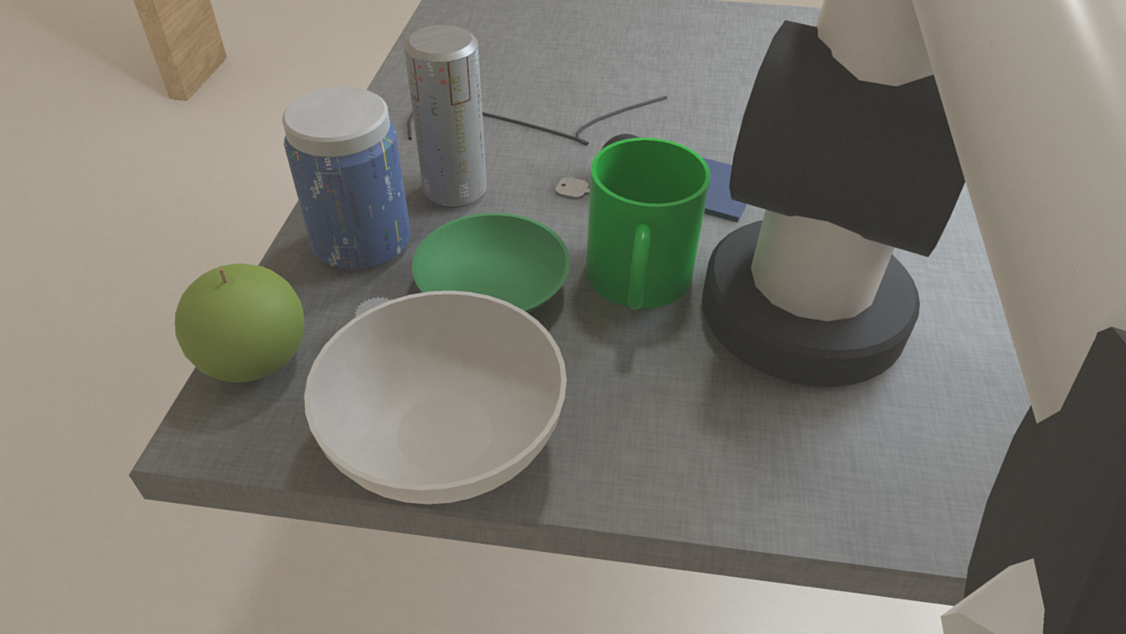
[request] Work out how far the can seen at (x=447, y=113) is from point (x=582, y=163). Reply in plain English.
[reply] It comes to 15.4 centimetres.
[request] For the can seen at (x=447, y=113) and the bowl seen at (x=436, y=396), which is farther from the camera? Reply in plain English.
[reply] The farther one is the can.
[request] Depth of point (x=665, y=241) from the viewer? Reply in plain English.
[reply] Roughly 53.0 centimetres.
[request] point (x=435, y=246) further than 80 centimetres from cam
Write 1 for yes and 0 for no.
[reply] 0
